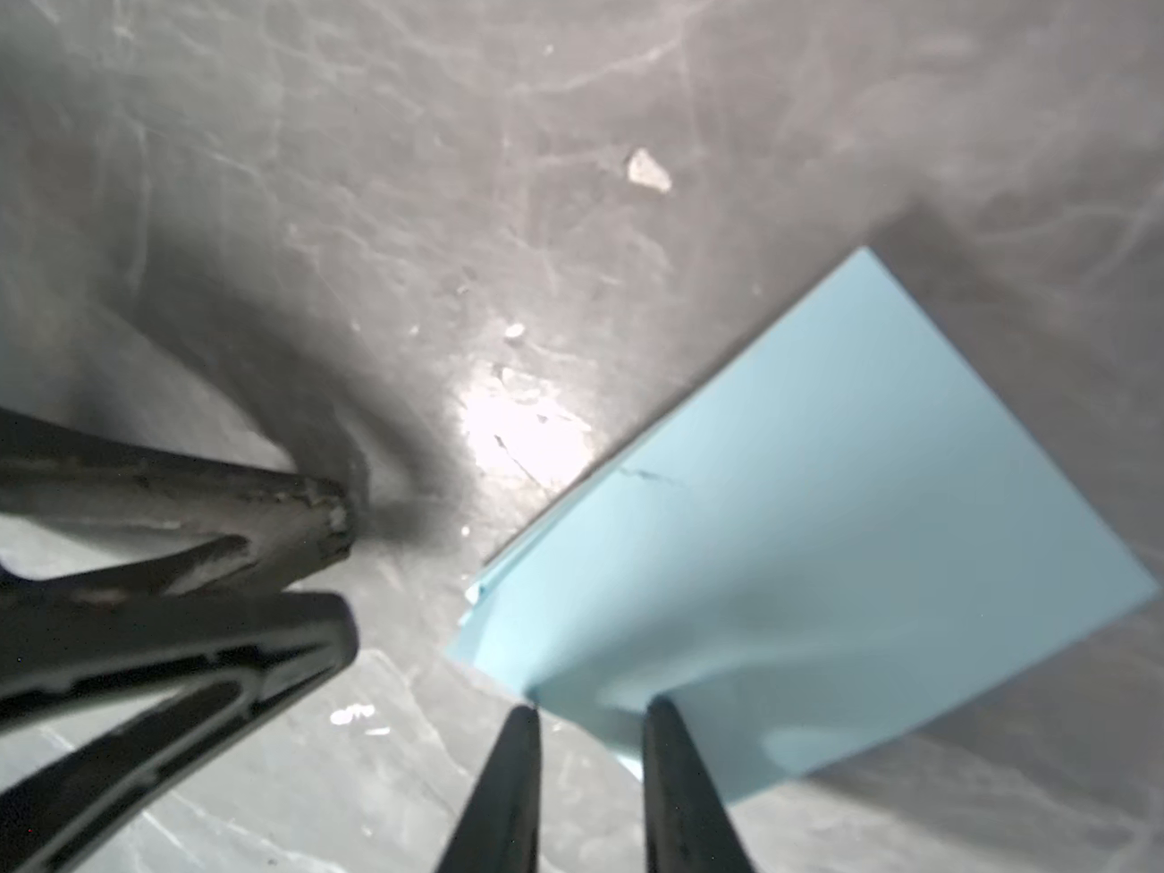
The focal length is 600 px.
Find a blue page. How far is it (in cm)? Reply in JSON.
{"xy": [836, 549], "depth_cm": 8.3}
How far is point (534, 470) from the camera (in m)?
0.094
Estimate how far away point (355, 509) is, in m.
0.106
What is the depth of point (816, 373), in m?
0.077
